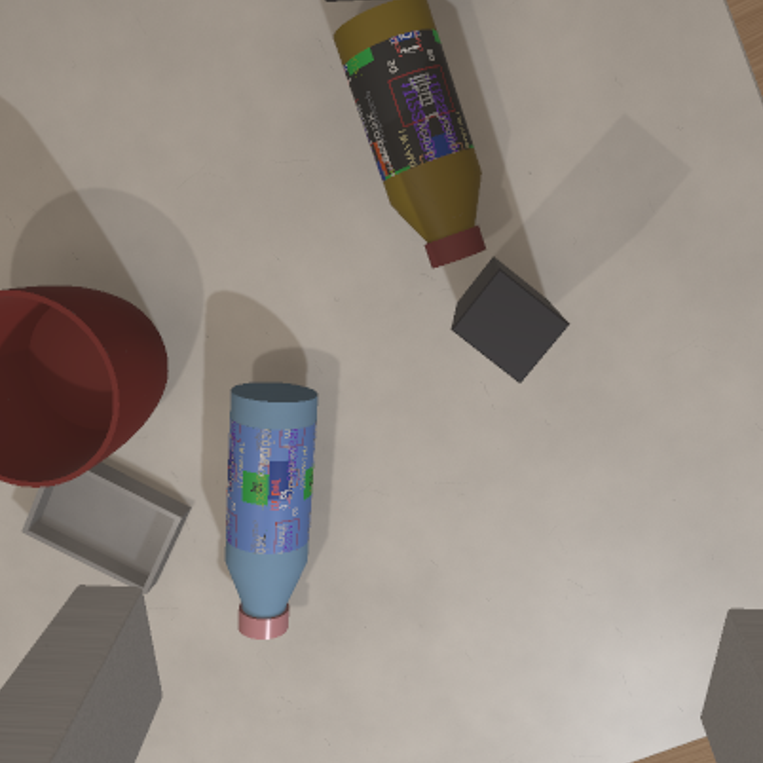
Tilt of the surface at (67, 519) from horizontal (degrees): 0°
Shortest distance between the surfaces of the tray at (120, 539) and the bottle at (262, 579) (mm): 31 millimetres
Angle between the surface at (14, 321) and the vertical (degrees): 8°
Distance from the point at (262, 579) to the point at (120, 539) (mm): 111 millimetres
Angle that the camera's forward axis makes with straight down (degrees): 13°
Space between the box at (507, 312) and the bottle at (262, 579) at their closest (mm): 91 millimetres
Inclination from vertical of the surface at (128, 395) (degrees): 0°
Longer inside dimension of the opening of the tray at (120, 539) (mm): 78 millimetres
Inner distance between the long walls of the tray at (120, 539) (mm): 51 millimetres
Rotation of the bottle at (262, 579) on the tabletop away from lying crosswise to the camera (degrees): 85°
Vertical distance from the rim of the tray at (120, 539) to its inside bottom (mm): 14 millimetres
